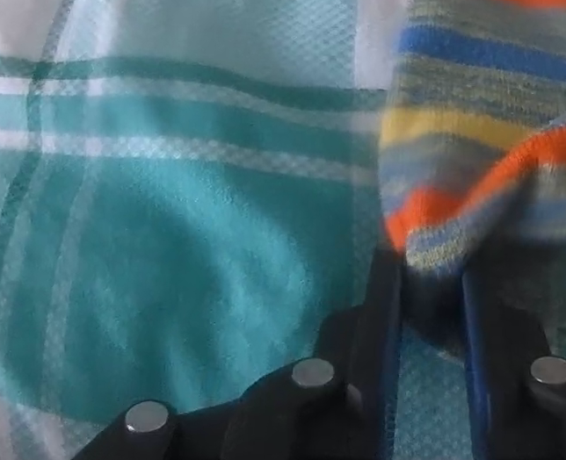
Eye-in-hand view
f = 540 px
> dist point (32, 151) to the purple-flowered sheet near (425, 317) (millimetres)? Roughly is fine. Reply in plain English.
I don't see the purple-flowered sheet anywhere in the frame.
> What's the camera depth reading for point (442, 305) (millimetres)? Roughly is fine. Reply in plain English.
Point (442, 305) is at a depth of 113 mm.
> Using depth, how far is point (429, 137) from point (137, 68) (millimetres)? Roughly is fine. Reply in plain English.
In the real scene, point (429, 137) and point (137, 68) are separated by 84 mm, point to point.
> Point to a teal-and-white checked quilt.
(82, 3)
